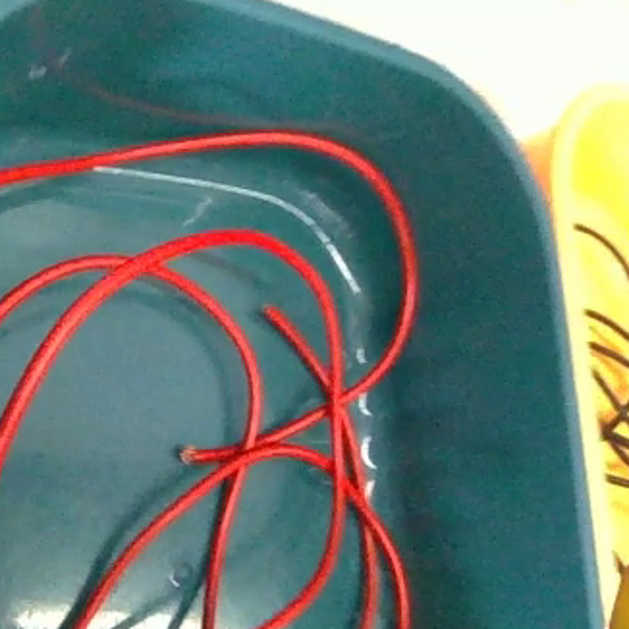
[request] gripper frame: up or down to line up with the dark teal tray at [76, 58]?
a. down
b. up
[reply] b.
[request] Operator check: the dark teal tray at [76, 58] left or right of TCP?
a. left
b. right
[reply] a.
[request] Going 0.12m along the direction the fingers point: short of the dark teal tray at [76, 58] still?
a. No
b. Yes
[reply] a.
